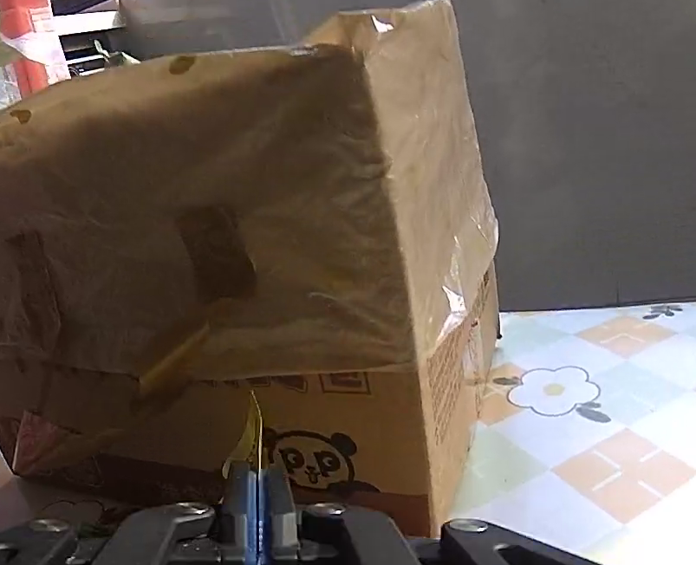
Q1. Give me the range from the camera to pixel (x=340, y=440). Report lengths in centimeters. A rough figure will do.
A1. Around 27 cm

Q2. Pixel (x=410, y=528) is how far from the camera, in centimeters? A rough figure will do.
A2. Around 27 cm

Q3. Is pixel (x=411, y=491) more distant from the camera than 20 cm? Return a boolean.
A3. True

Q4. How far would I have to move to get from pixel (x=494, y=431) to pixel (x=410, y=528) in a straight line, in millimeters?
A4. Around 101 mm

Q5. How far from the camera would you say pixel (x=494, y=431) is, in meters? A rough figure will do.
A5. Around 0.35 m

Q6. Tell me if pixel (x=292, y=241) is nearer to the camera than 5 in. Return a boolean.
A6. False

